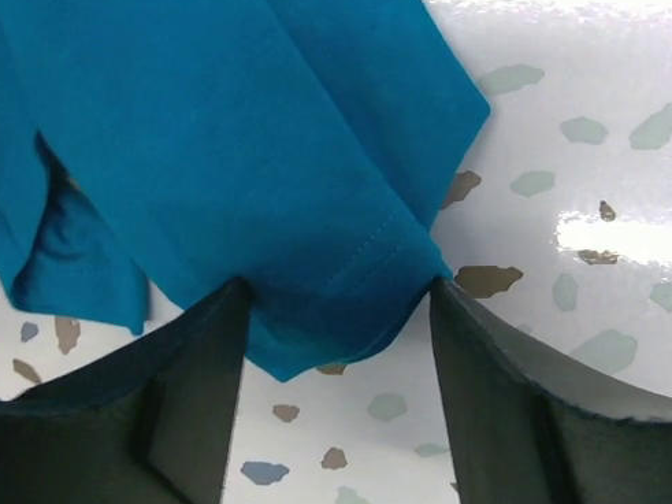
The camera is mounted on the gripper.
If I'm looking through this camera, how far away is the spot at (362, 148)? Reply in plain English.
The spot at (362, 148) sits about 5.3 inches away.
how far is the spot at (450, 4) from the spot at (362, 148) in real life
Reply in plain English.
The distance is about 1.8 inches.
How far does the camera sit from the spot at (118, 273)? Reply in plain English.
7.3 inches from the camera.
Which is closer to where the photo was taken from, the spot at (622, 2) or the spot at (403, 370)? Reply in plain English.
The spot at (622, 2), I think.
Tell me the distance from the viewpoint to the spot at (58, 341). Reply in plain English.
Somewhere near 8.4 inches.
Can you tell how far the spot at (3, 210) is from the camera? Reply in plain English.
6.9 inches from the camera.
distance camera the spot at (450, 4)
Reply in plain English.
Roughly 5.4 inches from the viewpoint.
